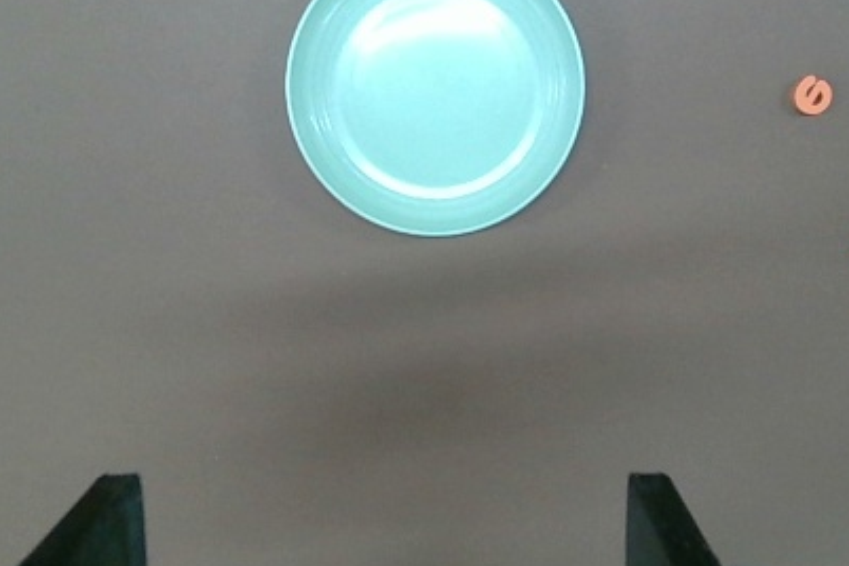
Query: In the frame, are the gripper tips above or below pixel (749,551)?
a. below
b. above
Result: b. above
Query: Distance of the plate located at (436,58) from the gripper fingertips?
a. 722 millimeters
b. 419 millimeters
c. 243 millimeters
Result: b. 419 millimeters
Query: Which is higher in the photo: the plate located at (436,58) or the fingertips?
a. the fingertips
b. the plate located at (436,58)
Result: b. the plate located at (436,58)
